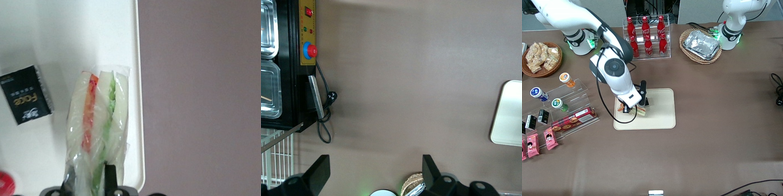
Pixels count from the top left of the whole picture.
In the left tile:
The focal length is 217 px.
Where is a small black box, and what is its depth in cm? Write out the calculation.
Pixel: (24, 102)
Edge pixels: (16, 70), (37, 118)
Span in pixels = sqrt((37 - 16)**2 + (118 - 70)**2) = 52 px
Physical span ~ 7.1 cm
Distance from the camera = focal length * physical span / span in pixels = 217 * 7.1 / 52 = 29.6 cm
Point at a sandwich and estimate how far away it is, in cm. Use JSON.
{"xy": [93, 134], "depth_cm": 14.9}
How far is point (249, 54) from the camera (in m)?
0.34
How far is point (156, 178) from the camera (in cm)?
36.1
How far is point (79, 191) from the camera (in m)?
0.13
